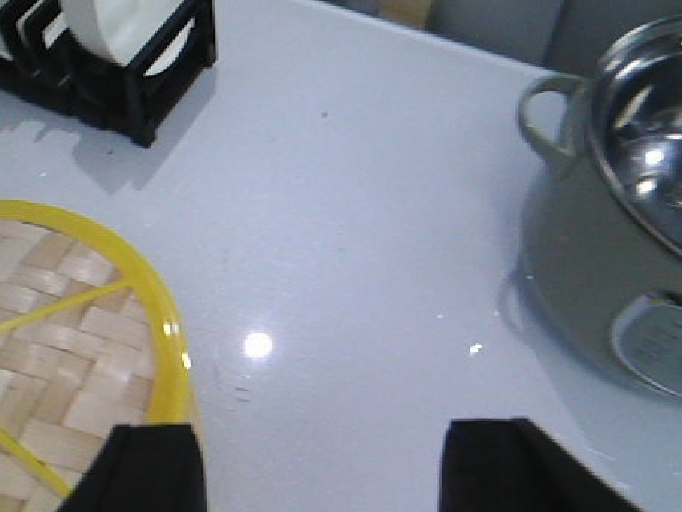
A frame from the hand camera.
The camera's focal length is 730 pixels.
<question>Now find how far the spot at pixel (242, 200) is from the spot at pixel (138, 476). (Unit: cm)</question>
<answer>I get 48.5 centimetres.</answer>
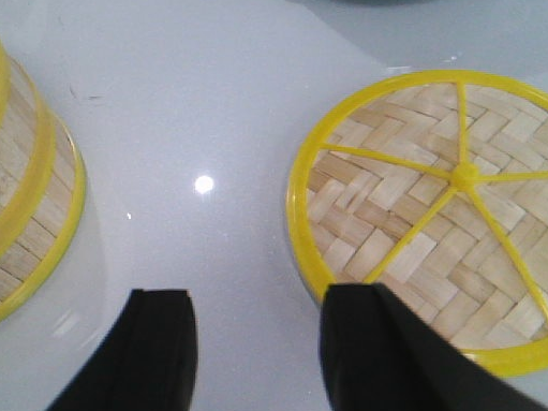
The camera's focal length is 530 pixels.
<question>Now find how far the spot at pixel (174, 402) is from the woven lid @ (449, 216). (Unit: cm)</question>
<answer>I get 28.1 centimetres.</answer>
